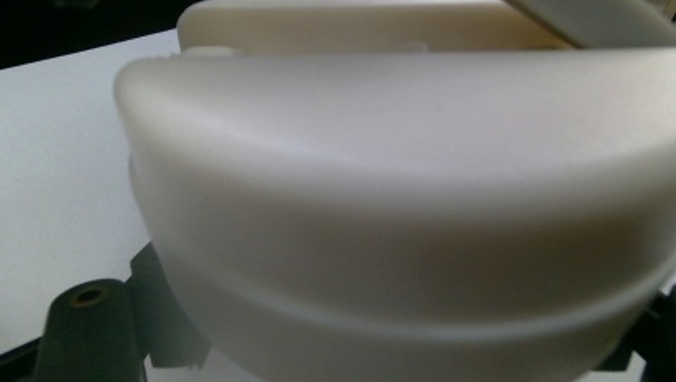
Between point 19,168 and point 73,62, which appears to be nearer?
point 19,168

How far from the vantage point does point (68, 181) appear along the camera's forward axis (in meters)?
0.198

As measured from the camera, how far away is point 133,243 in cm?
16.7

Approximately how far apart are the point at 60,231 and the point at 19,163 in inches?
2.99

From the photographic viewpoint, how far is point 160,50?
35.3cm

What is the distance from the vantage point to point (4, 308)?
0.140 m

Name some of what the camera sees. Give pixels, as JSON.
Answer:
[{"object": "cream round plastic jar", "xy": [402, 196]}]

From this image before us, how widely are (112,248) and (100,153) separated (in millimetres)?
86

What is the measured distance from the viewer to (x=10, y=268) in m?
0.154

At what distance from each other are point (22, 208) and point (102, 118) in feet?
0.299

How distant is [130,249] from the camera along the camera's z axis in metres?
0.164

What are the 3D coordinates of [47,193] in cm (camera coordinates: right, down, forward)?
(-15.5, 0.1, 19.0)

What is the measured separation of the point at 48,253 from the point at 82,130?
0.111m

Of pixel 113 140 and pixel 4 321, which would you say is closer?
pixel 4 321

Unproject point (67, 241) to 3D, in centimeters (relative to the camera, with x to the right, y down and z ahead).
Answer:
(-12.6, 2.4, 16.6)

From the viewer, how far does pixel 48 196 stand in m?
0.188

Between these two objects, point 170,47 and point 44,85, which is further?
point 170,47

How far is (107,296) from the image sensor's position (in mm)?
54
